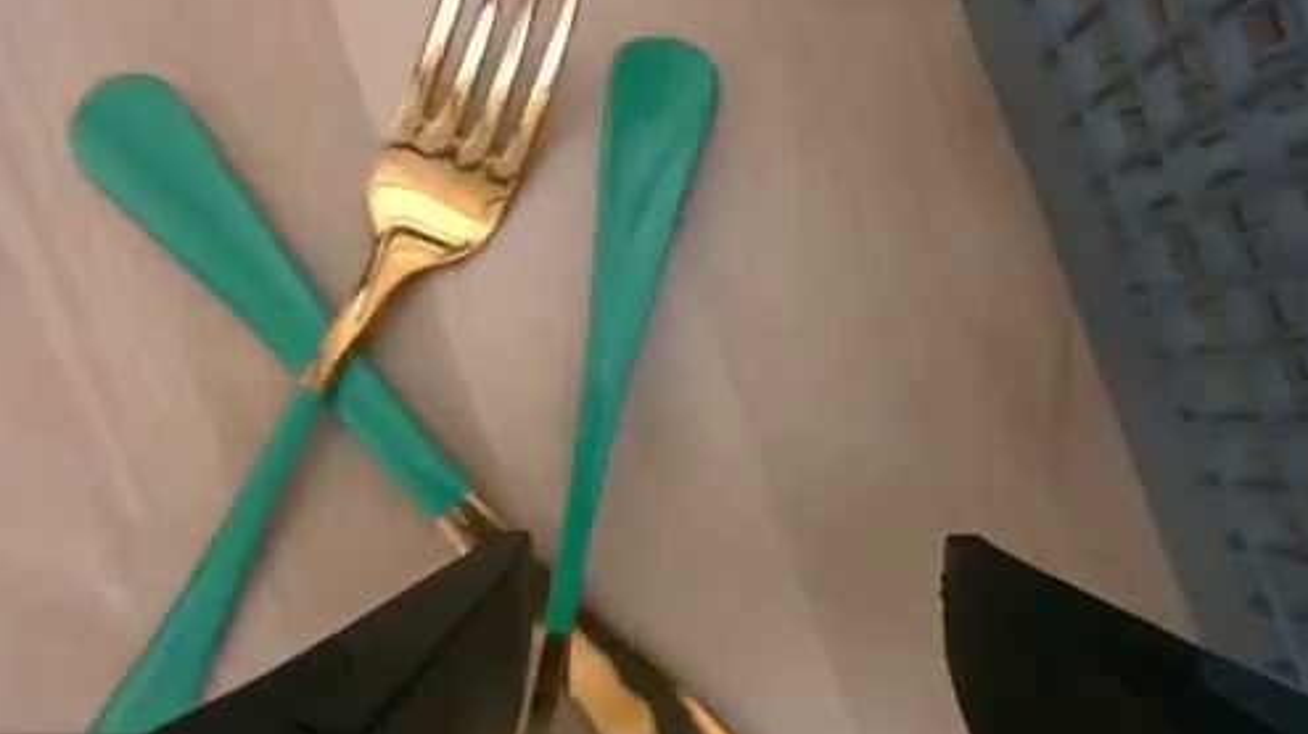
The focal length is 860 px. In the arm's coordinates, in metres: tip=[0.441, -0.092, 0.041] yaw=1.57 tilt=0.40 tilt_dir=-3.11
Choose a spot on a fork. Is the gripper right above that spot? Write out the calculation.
Fork: at (453, 162)
Spot straight below the gripper: (719, 529)
Offset right in the image: about -0.049 m
Offset up in the image: about 0.067 m
Image right, in the arm's axes = (cos(yaw), sin(yaw)) = (cos(1.57), sin(1.57)) = (0.001, 1.000)
Image up, in the arm's axes = (-sin(yaw), cos(yaw)) = (-1.000, 0.001)
Move = offset right * image right + offset up * image up = -0.049 * (0.001, 1.000) + 0.067 * (-1.000, 0.001) = (-0.067, -0.049) m
Goal = tip + move = (0.441, -0.092) + (-0.067, -0.049) = (0.374, -0.141) m
Length of the move = sqrt((-0.067)^2 + (-0.049)^2) = 0.083 m
Lined up (within 0.02 m)? 0.083 >= 0.02, so no
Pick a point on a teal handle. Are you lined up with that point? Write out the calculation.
Teal handle: at (664, 80)
Spot straight below the gripper: (719, 529)
Offset right in the image: about -0.010 m
Offset up in the image: about 0.082 m
Image right, in the arm's axes = (cos(yaw), sin(yaw)) = (cos(1.57), sin(1.57)) = (0.001, 1.000)
Image up, in the arm's axes = (-sin(yaw), cos(yaw)) = (-1.000, 0.001)
Move = offset right * image right + offset up * image up = -0.010 * (0.001, 1.000) + 0.082 * (-1.000, 0.001) = (-0.082, -0.010) m
Goal = tip + move = (0.441, -0.092) + (-0.082, -0.010) = (0.359, -0.102) m
Length of the move = sqrt((-0.082)^2 + (-0.010)^2) = 0.083 m
Lined up (within 0.02 m)? 0.083 >= 0.02, so no
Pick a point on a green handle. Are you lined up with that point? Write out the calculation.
Green handle: at (146, 151)
Spot straight below the gripper: (719, 529)
Offset right in the image: about -0.104 m
Offset up in the image: about 0.068 m
Image right, in the arm's axes = (cos(yaw), sin(yaw)) = (cos(1.57), sin(1.57)) = (0.001, 1.000)
Image up, in the arm's axes = (-sin(yaw), cos(yaw)) = (-1.000, 0.001)
Move = offset right * image right + offset up * image up = -0.104 * (0.001, 1.000) + 0.068 * (-1.000, 0.001) = (-0.068, -0.104) m
Goal = tip + move = (0.441, -0.092) + (-0.068, -0.104) = (0.373, -0.196) m
Length of the move = sqrt((-0.068)^2 + (-0.104)^2) = 0.124 m
Lined up (within 0.02 m)? 0.124 >= 0.02, so no
